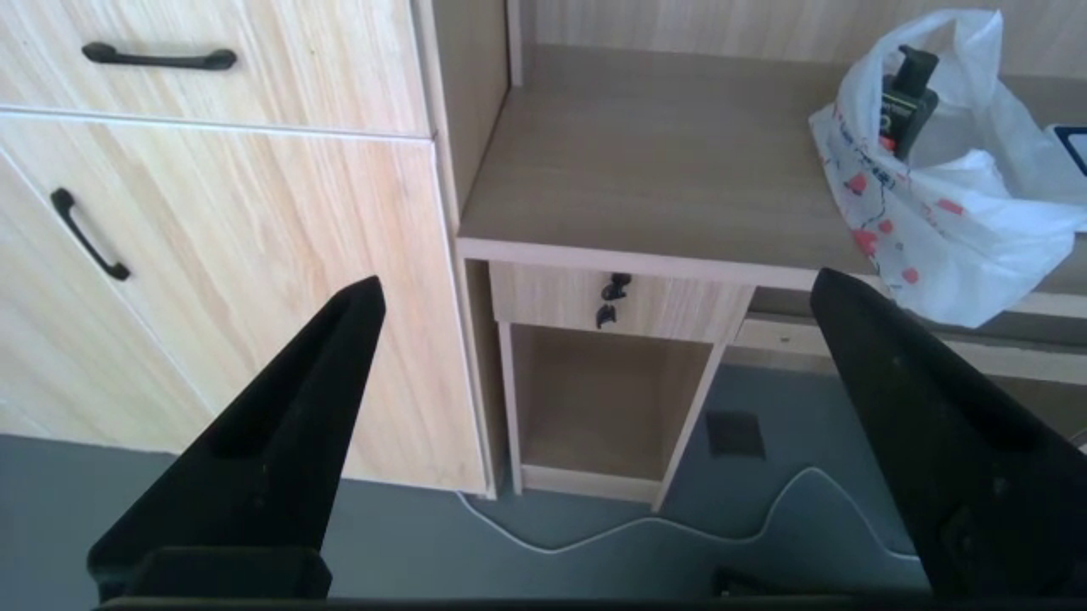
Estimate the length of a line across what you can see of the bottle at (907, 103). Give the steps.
Physical size ≈ 5.3 cm
Edges: (881, 101), (934, 106)
Size in pixels = √((934 − 881)² + (106 − 101)²) = 53 px
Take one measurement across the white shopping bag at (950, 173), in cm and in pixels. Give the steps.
Physical size ≈ 30.2 cm
Edges: (882, 37), (1015, 303)
Size in pixels = √((1015 − 882)² + (303 − 37)²) = 297 px
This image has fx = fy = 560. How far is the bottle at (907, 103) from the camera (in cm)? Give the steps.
Distance = focal length × physical size / size in pixels = 560 × 5.3 / 53 = 56.0 cm
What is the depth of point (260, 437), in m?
0.09
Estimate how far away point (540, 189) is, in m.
0.62
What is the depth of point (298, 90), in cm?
46.2
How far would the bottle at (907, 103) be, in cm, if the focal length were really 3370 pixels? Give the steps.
Distance = focal length × physical size / size in pixels = 3370 × 5.3 / 53 = 337.0 cm
